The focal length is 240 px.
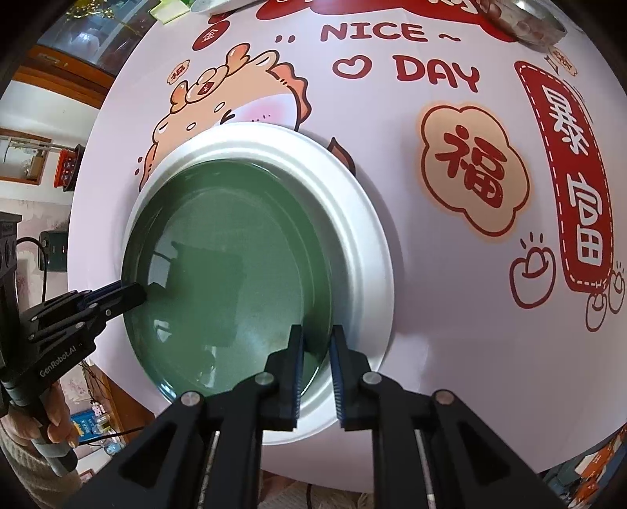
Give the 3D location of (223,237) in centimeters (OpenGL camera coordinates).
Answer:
(-5.9, 2.1, -14.5)

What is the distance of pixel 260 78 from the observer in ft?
0.49

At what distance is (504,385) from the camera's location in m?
0.11

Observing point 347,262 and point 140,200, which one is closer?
point 347,262

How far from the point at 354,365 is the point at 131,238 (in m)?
0.18

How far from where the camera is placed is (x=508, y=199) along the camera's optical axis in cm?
10.8

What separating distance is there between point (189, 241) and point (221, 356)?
0.271 feet

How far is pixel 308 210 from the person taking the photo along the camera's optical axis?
0.12m

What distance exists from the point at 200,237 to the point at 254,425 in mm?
130

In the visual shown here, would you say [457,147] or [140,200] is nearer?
[457,147]

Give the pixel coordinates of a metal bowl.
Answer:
[526,20]

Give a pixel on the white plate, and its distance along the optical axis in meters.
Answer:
(359,218), 0.116 meters

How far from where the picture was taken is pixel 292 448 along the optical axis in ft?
0.49

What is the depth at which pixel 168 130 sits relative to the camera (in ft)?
0.57

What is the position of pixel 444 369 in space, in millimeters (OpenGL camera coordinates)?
(80, -61, -122)

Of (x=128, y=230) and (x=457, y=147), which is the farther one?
(x=128, y=230)

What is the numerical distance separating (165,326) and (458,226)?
214 mm

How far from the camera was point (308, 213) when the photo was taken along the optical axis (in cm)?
12.3

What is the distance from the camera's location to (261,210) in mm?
138
